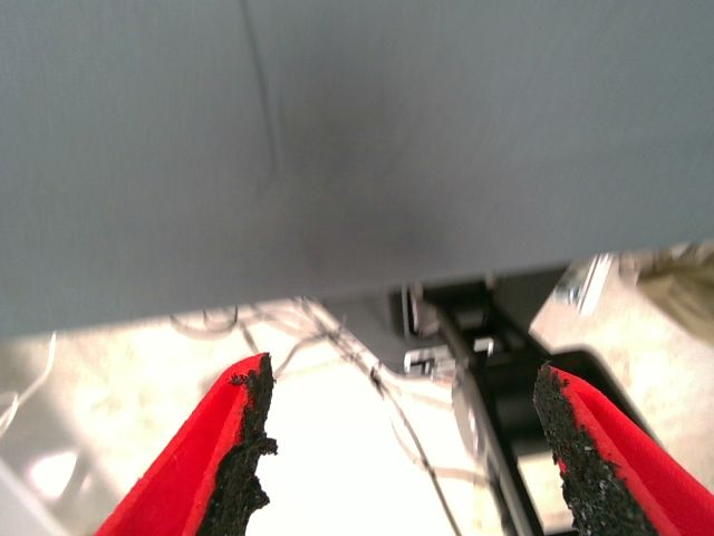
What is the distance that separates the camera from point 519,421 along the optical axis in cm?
51.1

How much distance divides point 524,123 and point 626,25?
0.054 m

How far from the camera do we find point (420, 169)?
204mm

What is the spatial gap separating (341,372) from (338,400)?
5.39 inches

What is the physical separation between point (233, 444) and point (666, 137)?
0.785 feet

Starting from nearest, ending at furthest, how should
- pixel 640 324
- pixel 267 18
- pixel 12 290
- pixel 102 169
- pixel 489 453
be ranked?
pixel 267 18, pixel 102 169, pixel 12 290, pixel 489 453, pixel 640 324

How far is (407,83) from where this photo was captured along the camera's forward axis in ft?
0.604

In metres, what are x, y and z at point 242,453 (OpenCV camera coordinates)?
(-0.020, 0.030, 0.073)

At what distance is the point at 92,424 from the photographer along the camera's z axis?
148.9cm

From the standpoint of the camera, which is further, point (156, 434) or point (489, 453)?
point (156, 434)

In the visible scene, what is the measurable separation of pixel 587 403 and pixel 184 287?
0.195 m

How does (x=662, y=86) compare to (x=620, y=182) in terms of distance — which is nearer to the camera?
(x=662, y=86)

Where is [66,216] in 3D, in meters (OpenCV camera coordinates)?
(-0.135, -0.026, 0.195)

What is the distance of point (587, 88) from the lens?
194mm

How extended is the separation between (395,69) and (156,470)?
0.169m

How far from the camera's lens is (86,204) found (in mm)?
194

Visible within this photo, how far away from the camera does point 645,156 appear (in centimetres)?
21.5

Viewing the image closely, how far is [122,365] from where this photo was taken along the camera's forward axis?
4.526 ft

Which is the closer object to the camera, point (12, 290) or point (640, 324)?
point (12, 290)

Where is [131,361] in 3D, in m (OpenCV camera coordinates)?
(-0.741, 0.278, 1.375)

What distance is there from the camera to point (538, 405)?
9.6cm

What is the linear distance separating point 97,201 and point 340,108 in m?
0.116

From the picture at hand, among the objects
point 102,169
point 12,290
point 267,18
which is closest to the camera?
point 267,18
